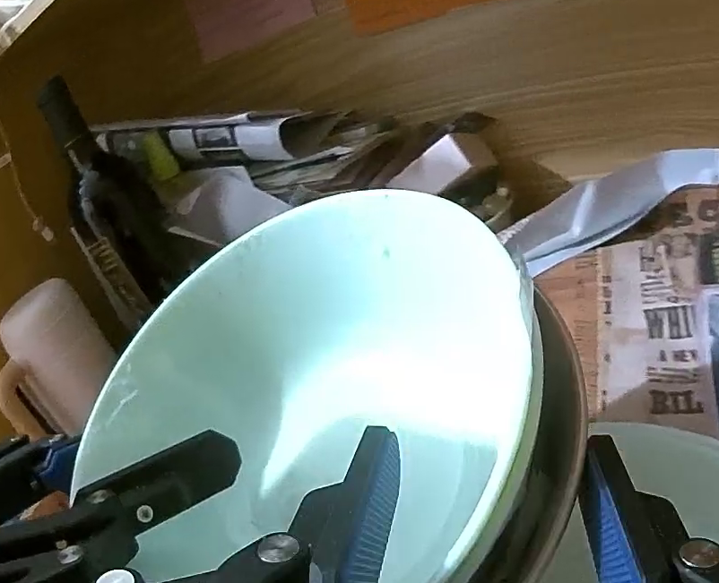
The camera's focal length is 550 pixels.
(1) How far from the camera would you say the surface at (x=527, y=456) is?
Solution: about 3.8 inches
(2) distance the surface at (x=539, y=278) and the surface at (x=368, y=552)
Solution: about 12.7 inches
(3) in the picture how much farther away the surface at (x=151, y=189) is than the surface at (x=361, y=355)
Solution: about 8.6 inches
